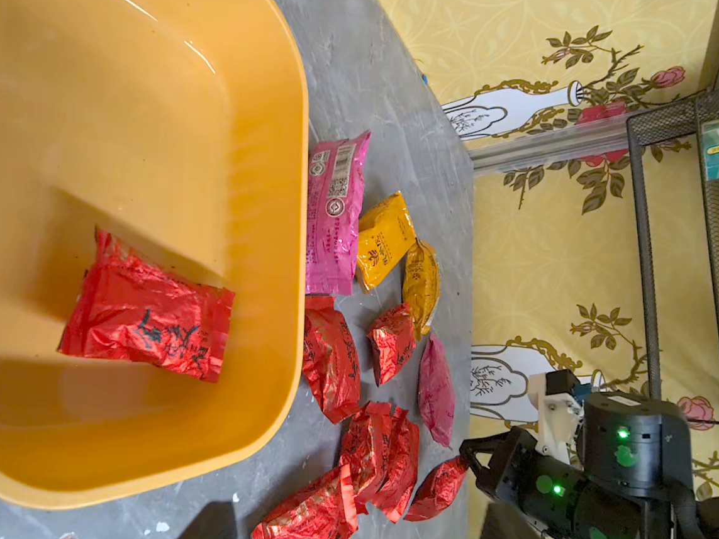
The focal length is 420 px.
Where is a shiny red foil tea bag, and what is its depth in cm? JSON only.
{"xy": [154, 318], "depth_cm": 20.2}
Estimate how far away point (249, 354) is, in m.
0.266
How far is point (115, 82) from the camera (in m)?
0.231
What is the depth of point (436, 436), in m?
0.517
